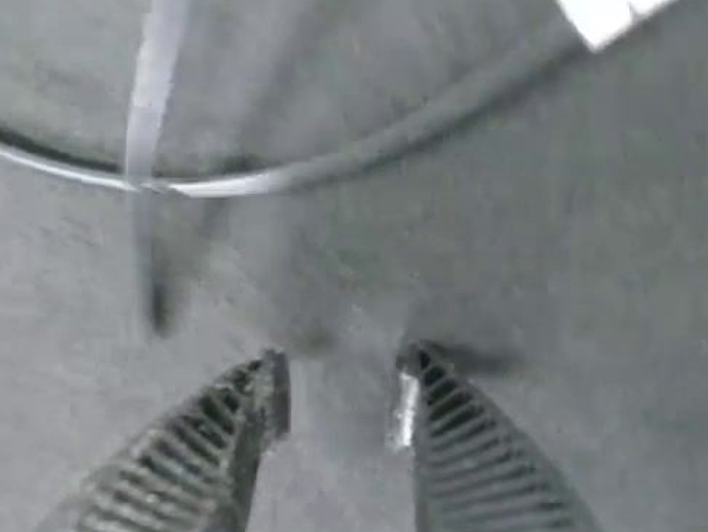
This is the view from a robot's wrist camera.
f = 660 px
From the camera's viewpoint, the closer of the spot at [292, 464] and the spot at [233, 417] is the spot at [233, 417].
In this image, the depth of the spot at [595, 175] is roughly 11.4 cm.
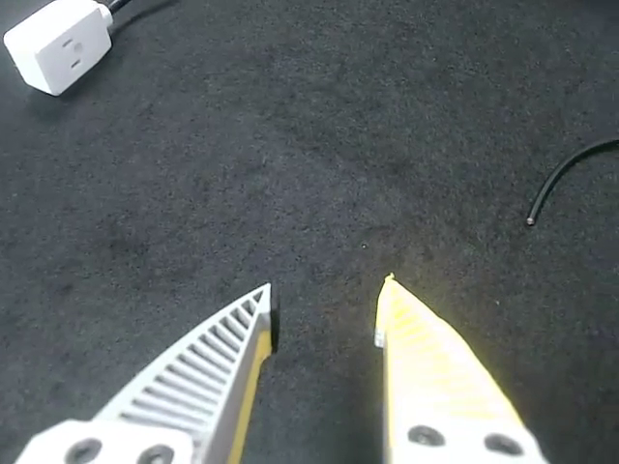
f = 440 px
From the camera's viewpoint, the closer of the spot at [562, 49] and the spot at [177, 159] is the spot at [177, 159].
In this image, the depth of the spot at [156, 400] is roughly 8.3 cm.
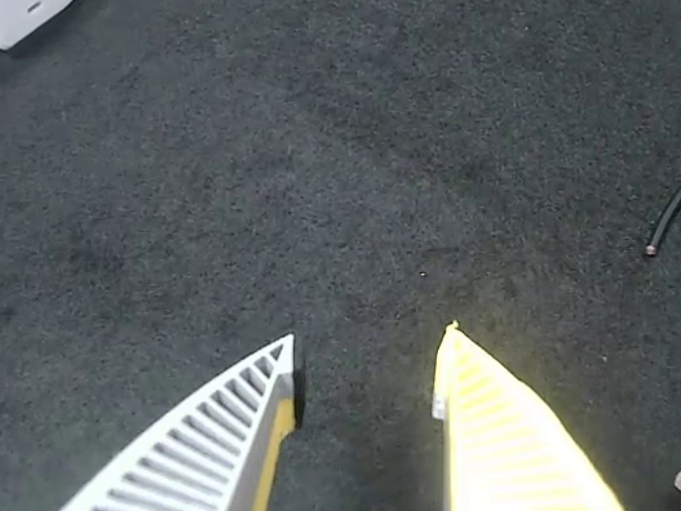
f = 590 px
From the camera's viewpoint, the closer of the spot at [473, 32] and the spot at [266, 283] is the spot at [266, 283].
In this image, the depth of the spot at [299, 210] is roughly 19.3 cm.
